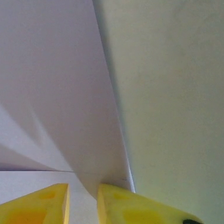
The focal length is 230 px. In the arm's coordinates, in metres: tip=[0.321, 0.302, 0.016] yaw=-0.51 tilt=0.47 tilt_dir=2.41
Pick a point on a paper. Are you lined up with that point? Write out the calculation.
Paper: pixel (31, 77)
Going straight down, the gripper lands at: (87, 191)
Gap right in the picture ≈ -0.025 m
Gap up in the picture ≈ 0.046 m
Picture right, in the arm's axes = (cos(yaw), sin(yaw)) = (cos(-0.51), sin(-0.51)) = (0.873, -0.488)
Picture up, in the arm's axes = (-sin(yaw), cos(yaw)) = (0.488, 0.873)
Move = gap right · picture right + gap up · picture up = -0.025 · (0.873, -0.488) + 0.046 · (0.488, 0.873) = (0.001, 0.052) m
Target = tip + move = (0.321, 0.302) + (0.001, 0.052) = (0.322, 0.354) m
Length of the move = √(0.001² + 0.052²) = 0.052 m
Lined up (within 0.02 m)? 0.052 ≥ 0.02, so no
